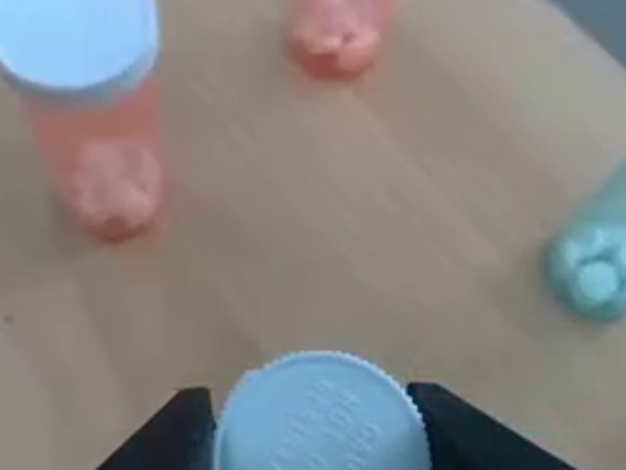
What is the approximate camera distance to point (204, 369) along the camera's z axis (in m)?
0.166

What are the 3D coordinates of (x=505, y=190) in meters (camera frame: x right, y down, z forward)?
(0.043, -0.010, 0.190)

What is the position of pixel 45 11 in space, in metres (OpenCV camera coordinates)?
(-0.041, -0.034, 0.123)

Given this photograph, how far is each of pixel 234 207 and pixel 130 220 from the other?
2.4 cm

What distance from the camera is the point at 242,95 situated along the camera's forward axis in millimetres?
193

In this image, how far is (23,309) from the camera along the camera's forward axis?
6.55 inches

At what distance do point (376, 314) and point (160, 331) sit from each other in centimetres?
4.7

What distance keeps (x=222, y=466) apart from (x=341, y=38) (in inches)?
4.90

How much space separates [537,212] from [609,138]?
0.028 metres

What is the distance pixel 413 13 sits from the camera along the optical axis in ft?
0.681

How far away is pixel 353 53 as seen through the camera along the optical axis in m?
0.192

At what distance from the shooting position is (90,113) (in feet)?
0.417

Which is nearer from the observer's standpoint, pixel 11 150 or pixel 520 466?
pixel 520 466

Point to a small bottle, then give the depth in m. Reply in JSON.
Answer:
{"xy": [321, 466], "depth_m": 0.090}

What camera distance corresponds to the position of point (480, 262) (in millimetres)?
182

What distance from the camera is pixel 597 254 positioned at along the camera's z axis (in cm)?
16.9

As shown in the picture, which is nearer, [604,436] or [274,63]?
[604,436]
